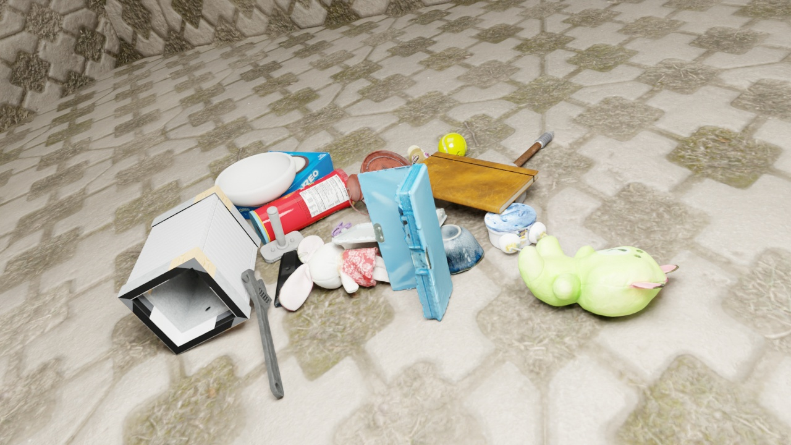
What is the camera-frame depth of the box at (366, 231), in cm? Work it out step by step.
Opposite edges: (332, 241), (446, 219)
True span parallel to the image plane ≈ 20.9 cm
Span in the image = sqrt((446 - 332)^2 + (241 - 219)^2) = 116 px
Focal length ≈ 570 px
Distance from the camera = focal length * true span / span in the image = 570 * 20.9 / 116 = 102.7 cm
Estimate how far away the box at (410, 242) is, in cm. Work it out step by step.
Opposite edges: (393, 167), (426, 318)
True span parallel to the image plane ≈ 23.4 cm
Span in the image = sqrt((426 - 393)^2 + (318 - 167)^2) = 155 px
Distance from the camera = focal length * true span / span in the image = 570 * 23.4 / 155 = 86.1 cm
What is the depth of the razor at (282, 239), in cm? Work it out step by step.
Opposite edges: (266, 208), (299, 243)
True span parallel to the image plane ≈ 9.2 cm
Span in the image = sqrt((299 - 266)^2 + (243 - 208)^2) = 48 px
Distance from the camera = focal length * true span / span in the image = 570 * 9.2 / 48 = 109.2 cm
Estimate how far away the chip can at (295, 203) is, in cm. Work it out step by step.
Opposite edges: (252, 223), (347, 176)
True span parallel to the image plane ≈ 22.3 cm
Span in the image = sqrt((347 - 252)^2 + (223 - 176)^2) = 106 px
Distance from the camera = focal length * true span / span in the image = 570 * 22.3 / 106 = 119.9 cm
